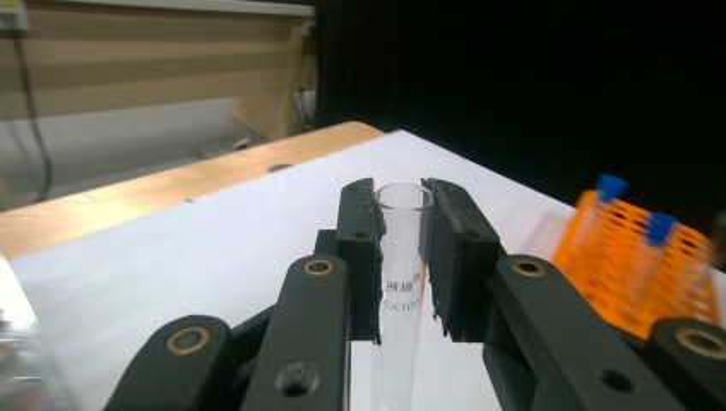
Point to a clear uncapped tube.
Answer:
(399, 283)

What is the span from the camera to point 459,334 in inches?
3.30

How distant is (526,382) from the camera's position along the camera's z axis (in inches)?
2.60

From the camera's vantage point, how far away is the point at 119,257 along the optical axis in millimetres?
304

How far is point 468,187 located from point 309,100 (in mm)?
1606

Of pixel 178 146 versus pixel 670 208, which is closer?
pixel 670 208

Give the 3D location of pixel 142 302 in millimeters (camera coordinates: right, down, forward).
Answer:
(-161, 72, 272)

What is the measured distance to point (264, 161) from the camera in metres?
0.523

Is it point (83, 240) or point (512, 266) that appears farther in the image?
point (83, 240)

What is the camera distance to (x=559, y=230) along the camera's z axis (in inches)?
18.22

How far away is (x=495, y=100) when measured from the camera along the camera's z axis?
1.163 metres

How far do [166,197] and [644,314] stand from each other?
46.5 cm

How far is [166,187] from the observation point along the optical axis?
0.430 metres

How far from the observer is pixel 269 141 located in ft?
6.729

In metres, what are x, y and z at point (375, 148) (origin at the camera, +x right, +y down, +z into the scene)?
(0.023, -0.088, 0.578)

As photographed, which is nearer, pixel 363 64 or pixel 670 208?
pixel 670 208

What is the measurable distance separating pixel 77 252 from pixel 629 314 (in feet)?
1.440

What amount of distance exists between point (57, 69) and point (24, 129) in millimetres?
220
